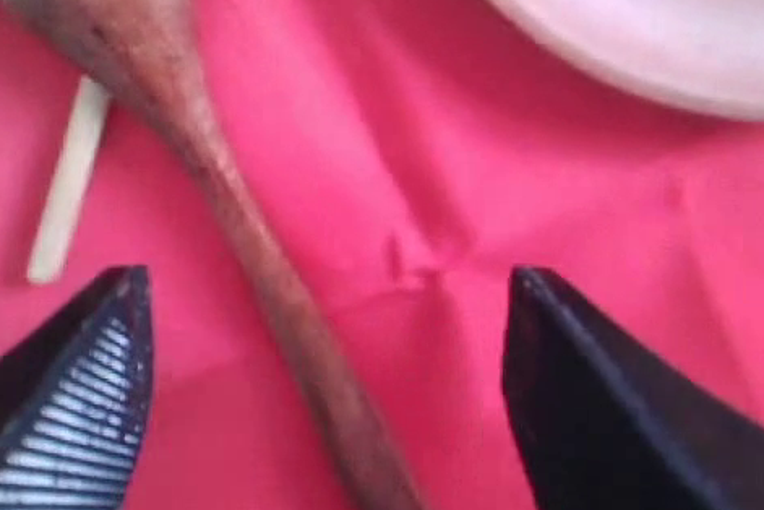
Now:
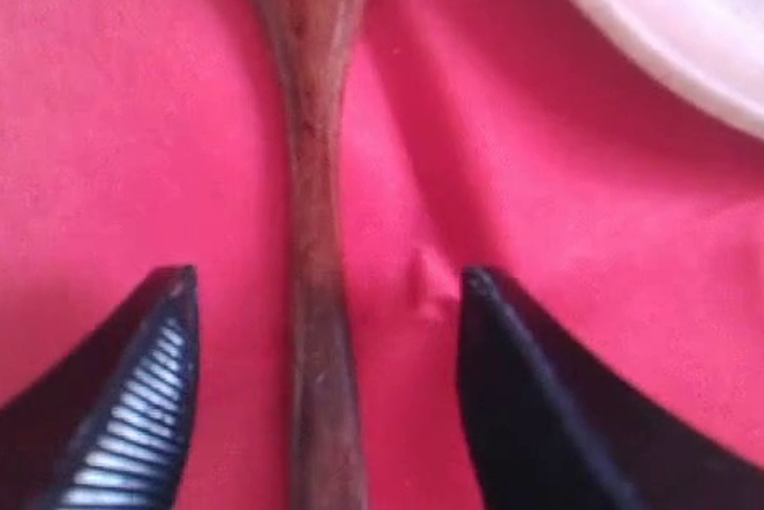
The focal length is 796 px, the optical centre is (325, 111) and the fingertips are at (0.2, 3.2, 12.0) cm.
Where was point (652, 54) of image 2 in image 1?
[559, 40]
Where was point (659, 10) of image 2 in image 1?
[562, 3]
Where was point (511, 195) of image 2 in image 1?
[462, 171]
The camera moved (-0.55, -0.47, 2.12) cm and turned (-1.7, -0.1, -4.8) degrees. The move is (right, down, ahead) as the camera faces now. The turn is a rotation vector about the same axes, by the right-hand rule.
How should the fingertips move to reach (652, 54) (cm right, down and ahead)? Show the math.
Same point in image 1: (559, 40)
Lens distortion: small
Corrected for the turn = (559, 40) rotated by (1.7, 0.1, 4.8) degrees = (567, 36)
Parallax in x = 567 - 652 = -85 px
Pixels from centre = 567 - 325 = 242 px
Depth = (focal length * move right - pixels from centre * move ahead) / parallax = (796 * (-0.55) - 242 * 2.12) / (-85) = (-437.8 - 513.04) / (-85) = -950.84 / (-85) = 11.2 cm
Right of the camera = (x - centre x) * depth / focal length = (652 - 325) * 11.2 / 796 = 4.6 cm
Down from the camera = (y - centre y) * depth / focal length = (54 - 111) * 11.2 / 796 = -0.8 cm
From the fingertips = (right, down, depth) - fingertips = (4.6, -0.8, 11.2) - (0.2, 3.2, 12.0) = (4.4, -4.0, -0.8) cm
Between the fingers? no
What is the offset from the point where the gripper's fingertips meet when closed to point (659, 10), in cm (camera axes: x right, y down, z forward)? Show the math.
Same point in image 1: (562, 3)
Lens distortion: small
Corrected for the turn = (562, 3) rotated by (1.7, 0.1, 4.8) degrees = (574, -1)
Parallax in x = 574 - 659 = -85 px
Pixels from centre = 574 - 325 = 249 px
Depth = (focal length * move right - pixels from centre * move ahead) / parallax = (796 * (-0.55) - 249 * 2.12) / (-85) = (-437.8 - 527.88) / (-85) = -965.68 / (-85) = 11.4 cm
Right of the camera = (x - centre x) * depth / focal length = (659 - 325) * 11.4 / 796 = 4.8 cm
Down from the camera = (y - centre y) * depth / focal length = (10 - 111) * 11.4 / 796 = -1.4 cm
From the fingertips = (right, down, depth) - fingertips = (4.8, -1.4, 11.4) - (0.2, 3.2, 12.0) = (4.6, -4.6, -0.6) cm
Between the fingers? no
